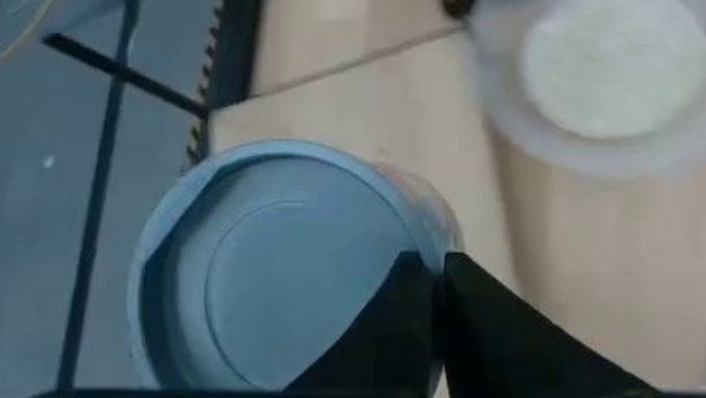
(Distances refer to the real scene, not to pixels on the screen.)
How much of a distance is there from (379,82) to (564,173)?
0.422ft

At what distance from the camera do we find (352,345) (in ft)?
0.228

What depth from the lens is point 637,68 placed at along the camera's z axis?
0.314 meters

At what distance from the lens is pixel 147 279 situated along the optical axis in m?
0.124

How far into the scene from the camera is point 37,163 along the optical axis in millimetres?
2096

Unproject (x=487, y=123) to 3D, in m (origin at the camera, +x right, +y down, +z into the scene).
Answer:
(0.077, -0.043, 0.317)

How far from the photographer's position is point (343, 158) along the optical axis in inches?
4.36

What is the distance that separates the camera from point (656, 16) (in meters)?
0.314

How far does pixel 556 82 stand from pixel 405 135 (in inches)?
3.84

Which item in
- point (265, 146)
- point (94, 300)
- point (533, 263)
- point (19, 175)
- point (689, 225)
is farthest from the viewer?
point (19, 175)

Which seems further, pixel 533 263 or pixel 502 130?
pixel 533 263

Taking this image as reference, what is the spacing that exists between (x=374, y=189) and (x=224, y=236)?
0.118 feet

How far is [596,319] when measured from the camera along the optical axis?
30.9 cm

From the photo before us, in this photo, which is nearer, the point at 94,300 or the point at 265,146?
the point at 265,146

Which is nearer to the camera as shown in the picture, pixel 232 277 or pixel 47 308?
pixel 232 277

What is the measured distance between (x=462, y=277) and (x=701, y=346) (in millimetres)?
258

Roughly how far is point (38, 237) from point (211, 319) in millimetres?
2138

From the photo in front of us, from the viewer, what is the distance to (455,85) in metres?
0.332

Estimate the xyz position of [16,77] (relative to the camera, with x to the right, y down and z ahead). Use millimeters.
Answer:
(-1367, -498, 2307)

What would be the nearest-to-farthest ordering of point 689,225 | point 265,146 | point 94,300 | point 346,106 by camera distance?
1. point 265,146
2. point 689,225
3. point 346,106
4. point 94,300

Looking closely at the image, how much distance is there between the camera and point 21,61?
91.33 inches

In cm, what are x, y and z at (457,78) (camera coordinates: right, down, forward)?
(6.3, -7.2, 33.2)

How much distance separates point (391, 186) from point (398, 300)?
0.101ft
